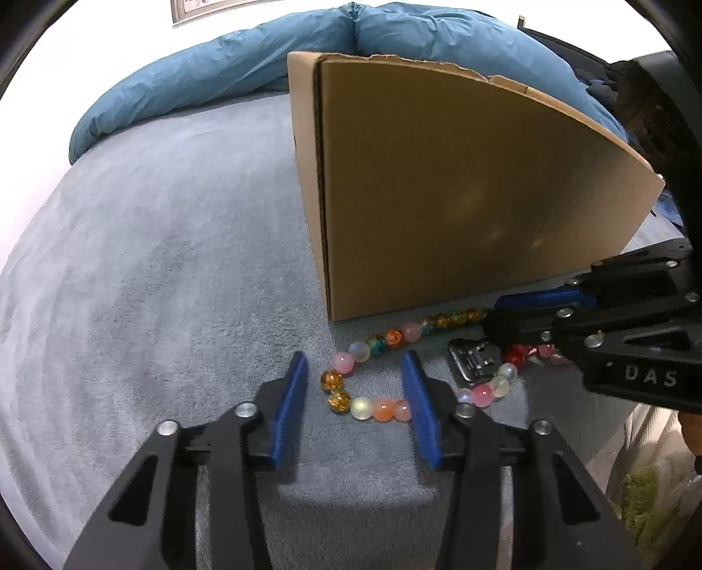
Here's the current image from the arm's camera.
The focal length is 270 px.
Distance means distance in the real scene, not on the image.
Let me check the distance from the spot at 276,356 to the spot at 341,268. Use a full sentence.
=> The segment joining the spot at 276,356 and the spot at 341,268 has a length of 51 millimeters.
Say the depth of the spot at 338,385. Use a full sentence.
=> From the viewpoint of this photo, the spot at 338,385 is 106 millimeters away.
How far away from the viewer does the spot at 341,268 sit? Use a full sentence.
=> In this image, the depth of the spot at 341,268 is roughly 96 millimeters.
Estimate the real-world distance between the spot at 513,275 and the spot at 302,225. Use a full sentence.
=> Between the spot at 513,275 and the spot at 302,225, the distance is 135 millimeters.
